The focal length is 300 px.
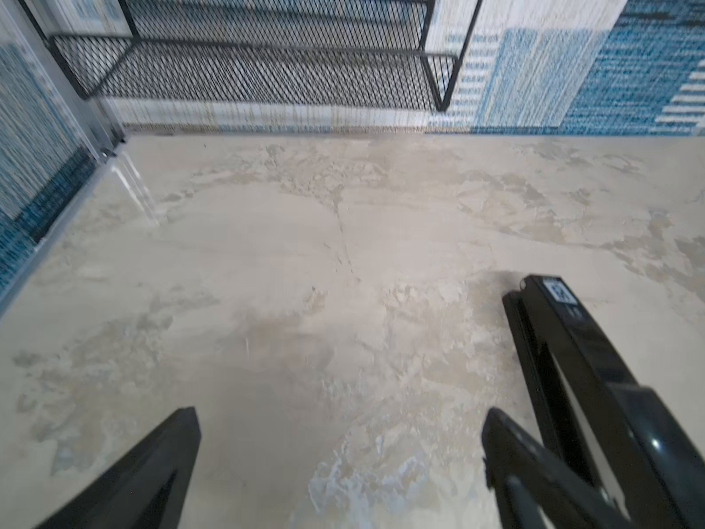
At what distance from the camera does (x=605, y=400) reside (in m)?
0.155

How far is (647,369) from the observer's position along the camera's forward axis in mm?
221

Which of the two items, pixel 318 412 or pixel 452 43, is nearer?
pixel 318 412

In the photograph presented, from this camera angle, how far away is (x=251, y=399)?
0.616 feet

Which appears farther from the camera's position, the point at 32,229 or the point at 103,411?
the point at 32,229

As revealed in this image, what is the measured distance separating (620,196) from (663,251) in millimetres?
74

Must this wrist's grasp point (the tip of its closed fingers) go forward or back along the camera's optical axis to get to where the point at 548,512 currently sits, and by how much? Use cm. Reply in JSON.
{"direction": "back", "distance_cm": 2.0}

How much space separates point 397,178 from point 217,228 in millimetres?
196

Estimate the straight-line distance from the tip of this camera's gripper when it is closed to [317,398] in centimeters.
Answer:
10.3

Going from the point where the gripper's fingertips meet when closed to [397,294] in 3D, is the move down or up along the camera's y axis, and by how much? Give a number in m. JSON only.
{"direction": "up", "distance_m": 0.026}

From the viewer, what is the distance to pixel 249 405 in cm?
18.5

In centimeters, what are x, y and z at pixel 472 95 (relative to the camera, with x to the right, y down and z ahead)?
(15.9, -21.3, 40.1)

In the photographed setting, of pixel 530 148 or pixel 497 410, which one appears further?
pixel 530 148

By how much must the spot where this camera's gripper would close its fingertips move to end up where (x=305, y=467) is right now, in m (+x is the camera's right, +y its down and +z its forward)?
(-0.022, 0.060, 0.074)

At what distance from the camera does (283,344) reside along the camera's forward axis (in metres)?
0.211

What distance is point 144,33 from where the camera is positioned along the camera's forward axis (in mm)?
305

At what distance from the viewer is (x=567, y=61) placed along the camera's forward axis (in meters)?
0.383

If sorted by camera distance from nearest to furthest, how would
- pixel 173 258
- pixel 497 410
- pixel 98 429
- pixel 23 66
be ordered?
pixel 497 410
pixel 98 429
pixel 173 258
pixel 23 66

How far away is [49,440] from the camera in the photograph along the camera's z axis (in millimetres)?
165

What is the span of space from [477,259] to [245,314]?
0.661 ft

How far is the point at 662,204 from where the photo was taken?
33.3cm

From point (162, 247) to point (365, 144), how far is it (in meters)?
0.253

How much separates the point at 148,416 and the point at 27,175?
0.977 ft

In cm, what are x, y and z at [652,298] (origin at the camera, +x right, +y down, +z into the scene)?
(24.5, 2.6, 25.7)

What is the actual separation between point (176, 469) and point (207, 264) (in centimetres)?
19.1

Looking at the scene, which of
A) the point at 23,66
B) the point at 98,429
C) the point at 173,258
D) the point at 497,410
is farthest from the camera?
the point at 23,66

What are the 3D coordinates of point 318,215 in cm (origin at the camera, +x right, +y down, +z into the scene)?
(-3.5, -4.6, 29.0)
